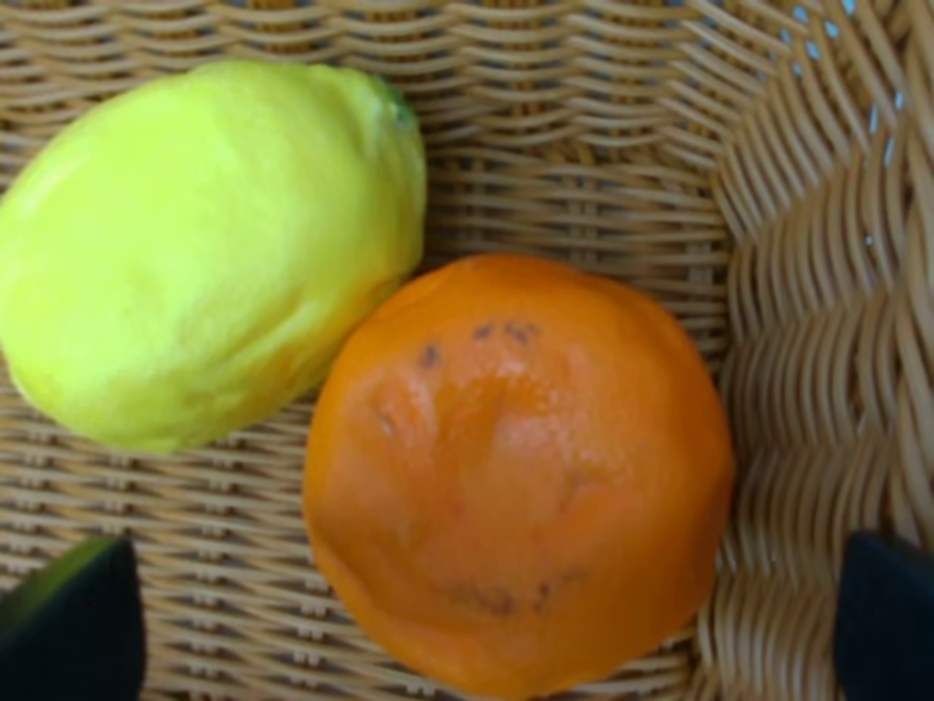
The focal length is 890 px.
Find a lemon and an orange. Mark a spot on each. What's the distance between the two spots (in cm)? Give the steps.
Lemon: pixel (190, 249), depth ≈ 14.2 cm
Orange: pixel (518, 468), depth ≈ 13.0 cm
Difference in the image plane ≈ 6.1 cm
Depth difference = 14.2 - 13.0 = 1.2 cm
Straight-line distance = √(difference in the image plane² + depth difference²) = √(6.1² + 1.2²) = 6.2 cm
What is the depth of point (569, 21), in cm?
16.3
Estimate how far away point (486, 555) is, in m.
0.130
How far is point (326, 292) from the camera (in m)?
0.147
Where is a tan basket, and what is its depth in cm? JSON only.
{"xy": [817, 292], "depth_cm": 15.4}
